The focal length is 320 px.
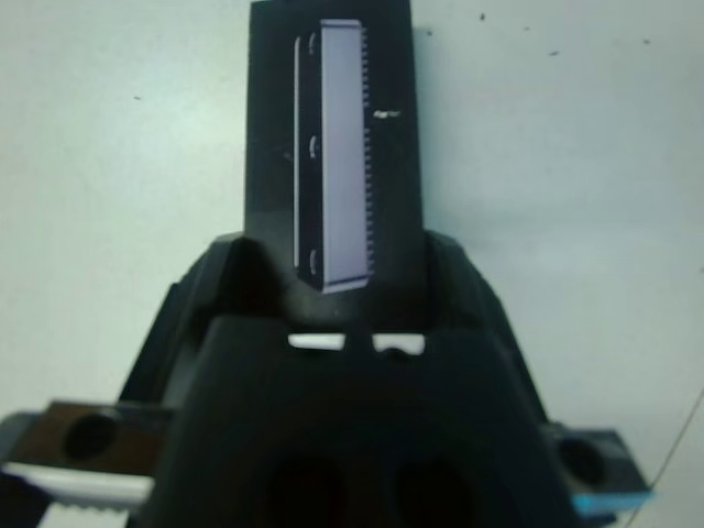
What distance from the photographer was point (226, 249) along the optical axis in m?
0.09

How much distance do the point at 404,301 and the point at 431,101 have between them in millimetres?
87

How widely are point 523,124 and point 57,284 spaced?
0.23 meters

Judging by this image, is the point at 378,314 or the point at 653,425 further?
the point at 653,425

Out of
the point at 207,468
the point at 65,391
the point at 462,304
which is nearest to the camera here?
the point at 207,468

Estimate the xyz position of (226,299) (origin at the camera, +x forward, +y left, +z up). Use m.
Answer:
(0.081, 0.027, -0.009)

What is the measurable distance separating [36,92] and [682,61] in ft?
0.91

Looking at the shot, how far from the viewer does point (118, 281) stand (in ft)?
0.55

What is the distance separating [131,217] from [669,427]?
0.935 ft

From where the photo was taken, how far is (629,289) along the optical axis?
141 millimetres

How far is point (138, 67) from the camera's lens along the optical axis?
14.0 cm

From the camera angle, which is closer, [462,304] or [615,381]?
[462,304]

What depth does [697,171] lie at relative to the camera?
0.417ft

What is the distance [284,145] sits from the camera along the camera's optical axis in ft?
0.34

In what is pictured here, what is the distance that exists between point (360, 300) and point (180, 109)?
11.8cm

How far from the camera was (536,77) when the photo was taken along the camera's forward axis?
126 millimetres

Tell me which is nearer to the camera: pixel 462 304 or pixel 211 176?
pixel 462 304

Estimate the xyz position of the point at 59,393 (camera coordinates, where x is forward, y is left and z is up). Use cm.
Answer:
(18.8, 16.0, -7.5)

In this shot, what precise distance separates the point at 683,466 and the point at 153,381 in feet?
0.83

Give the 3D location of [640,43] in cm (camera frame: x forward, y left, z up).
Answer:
(11.9, -11.9, 8.5)

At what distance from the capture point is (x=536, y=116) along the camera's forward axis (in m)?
0.13

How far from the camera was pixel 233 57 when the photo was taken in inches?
5.32

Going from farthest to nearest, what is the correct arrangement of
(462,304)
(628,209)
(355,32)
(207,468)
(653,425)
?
1. (653,425)
2. (628,209)
3. (355,32)
4. (462,304)
5. (207,468)
